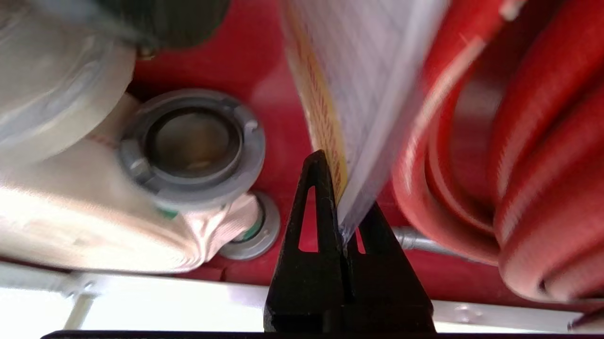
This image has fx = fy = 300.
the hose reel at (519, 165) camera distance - 6 inches
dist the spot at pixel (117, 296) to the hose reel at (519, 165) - 18 inches
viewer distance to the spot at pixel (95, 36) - 5 inches
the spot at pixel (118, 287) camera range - 15 inches
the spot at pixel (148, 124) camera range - 9 inches
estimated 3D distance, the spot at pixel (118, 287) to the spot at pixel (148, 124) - 10 inches
